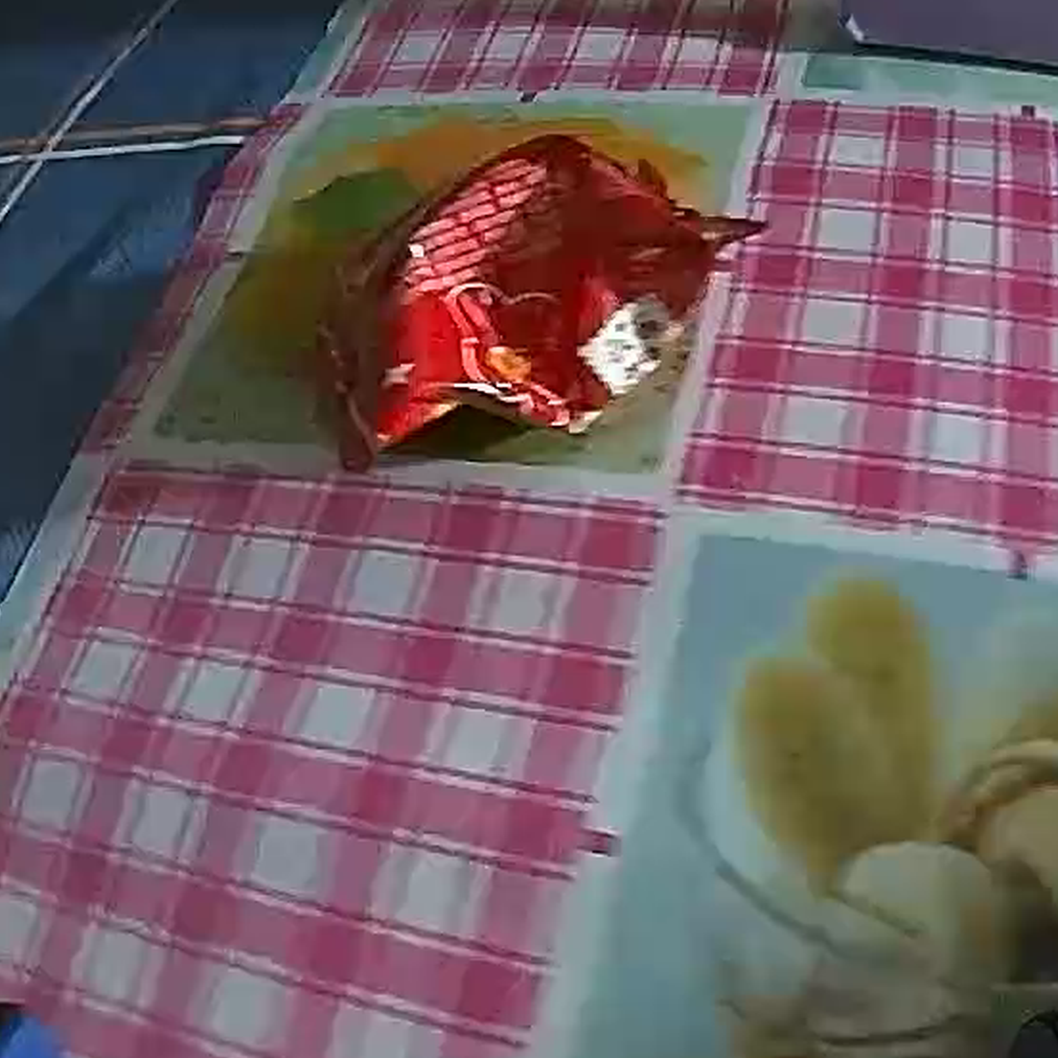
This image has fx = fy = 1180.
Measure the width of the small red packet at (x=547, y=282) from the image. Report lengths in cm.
4.9 centimetres

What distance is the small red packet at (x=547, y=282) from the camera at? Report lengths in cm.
19.7 centimetres

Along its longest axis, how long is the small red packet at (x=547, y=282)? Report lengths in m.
0.070 metres

